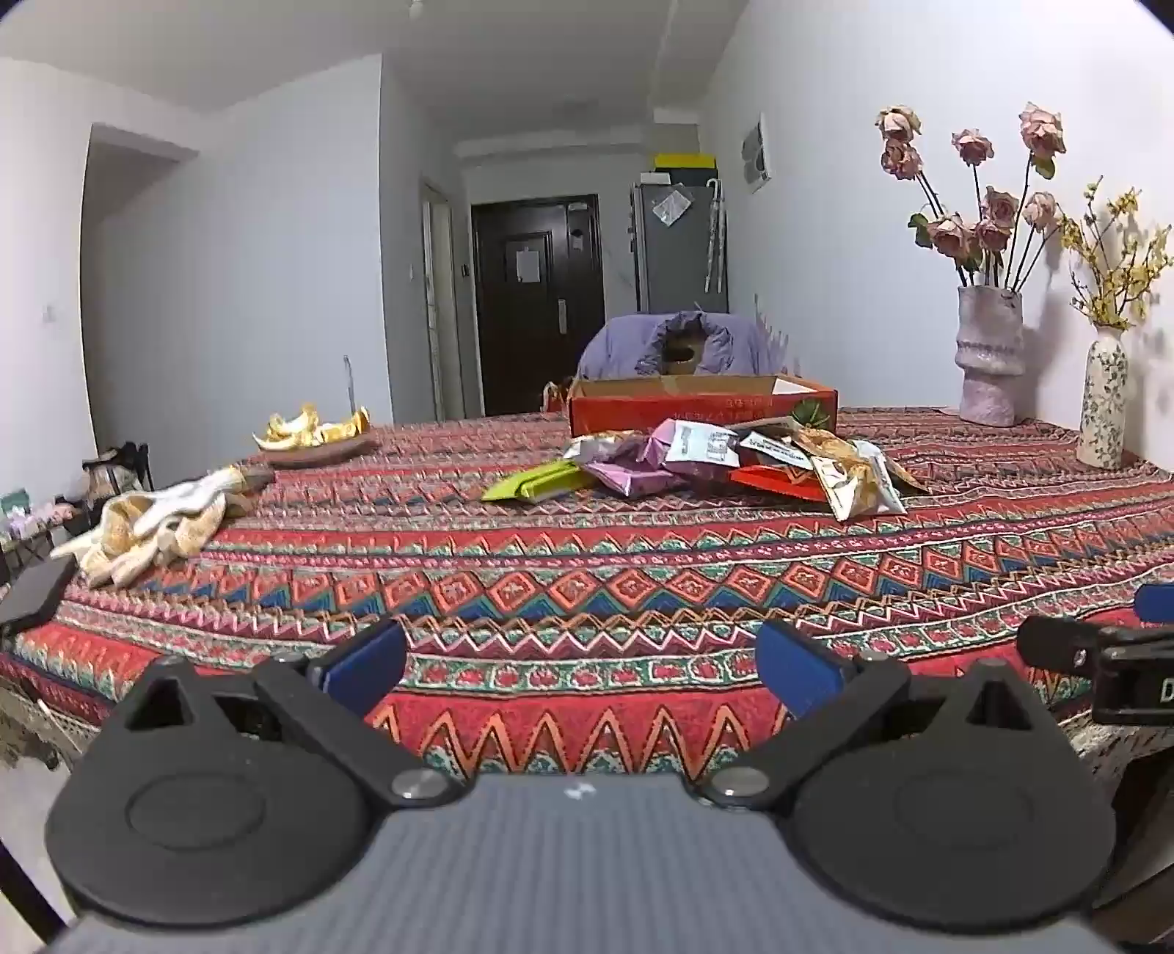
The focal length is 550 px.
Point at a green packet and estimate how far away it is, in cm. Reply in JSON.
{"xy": [556, 478], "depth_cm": 50.3}
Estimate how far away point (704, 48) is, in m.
2.342
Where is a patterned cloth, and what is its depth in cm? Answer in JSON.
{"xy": [585, 630], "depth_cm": 27.8}
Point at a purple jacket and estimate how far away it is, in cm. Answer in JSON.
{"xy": [625, 349], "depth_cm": 151.4}
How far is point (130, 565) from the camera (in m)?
0.333
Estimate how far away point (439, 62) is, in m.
2.556
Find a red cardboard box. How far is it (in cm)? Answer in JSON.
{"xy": [715, 398], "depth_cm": 61.0}
